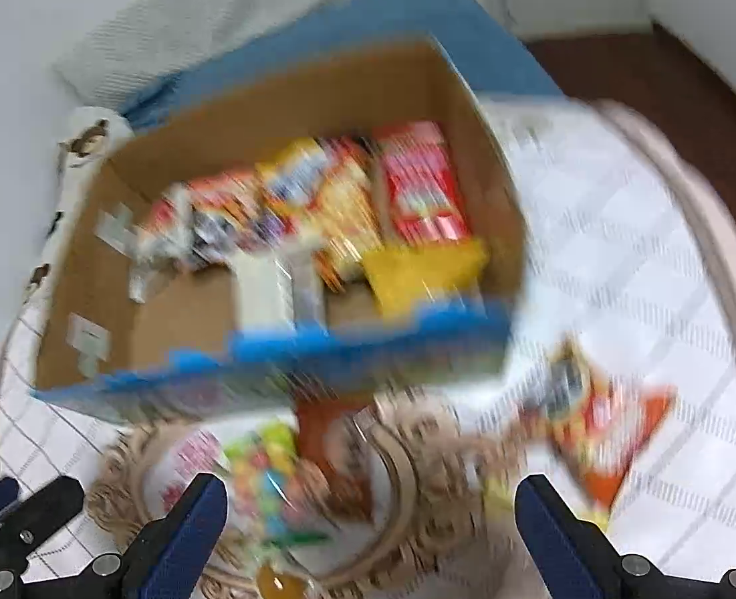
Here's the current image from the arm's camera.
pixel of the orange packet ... column 605, row 435
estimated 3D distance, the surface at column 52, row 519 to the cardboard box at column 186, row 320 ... 10 in
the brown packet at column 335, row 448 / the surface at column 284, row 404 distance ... 2 in
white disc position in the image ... no white disc in view
